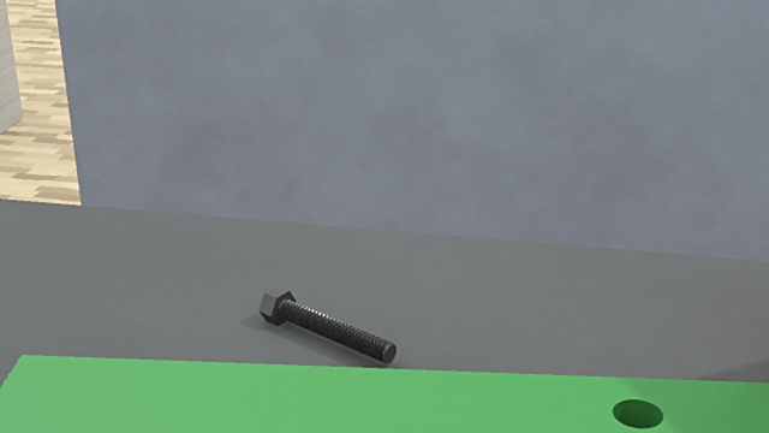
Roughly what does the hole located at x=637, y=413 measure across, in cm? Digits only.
1

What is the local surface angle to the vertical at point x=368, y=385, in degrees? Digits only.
90

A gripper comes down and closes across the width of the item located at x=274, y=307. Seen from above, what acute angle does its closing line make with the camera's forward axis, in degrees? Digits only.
38

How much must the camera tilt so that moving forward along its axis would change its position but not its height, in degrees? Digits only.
26

